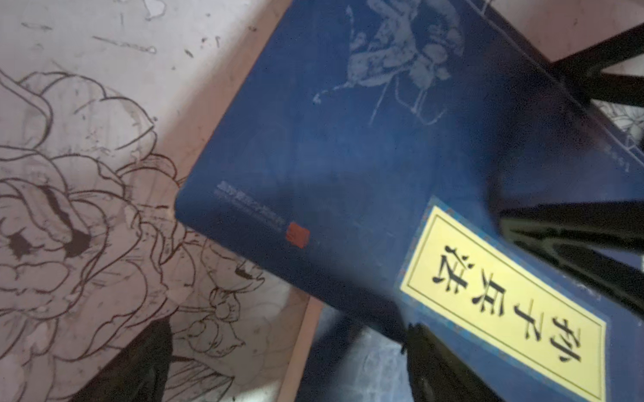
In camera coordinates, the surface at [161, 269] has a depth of 0.094 m.
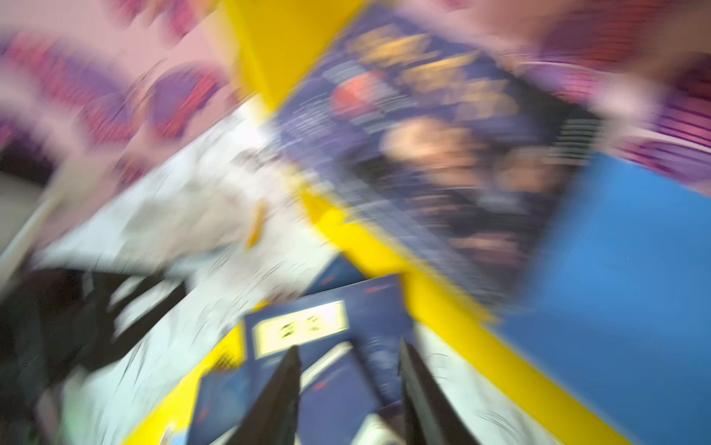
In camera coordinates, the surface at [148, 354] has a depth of 0.323 m.
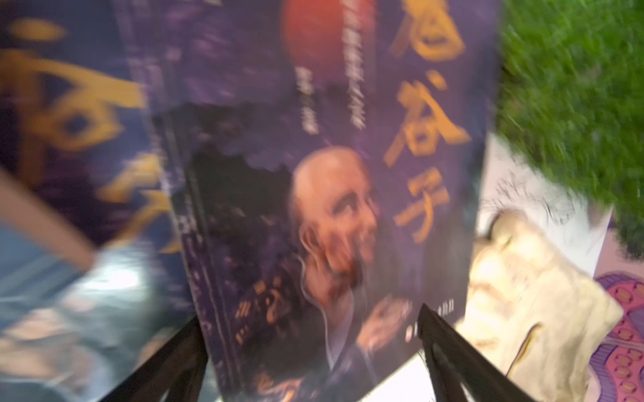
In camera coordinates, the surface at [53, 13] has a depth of 0.063 m.
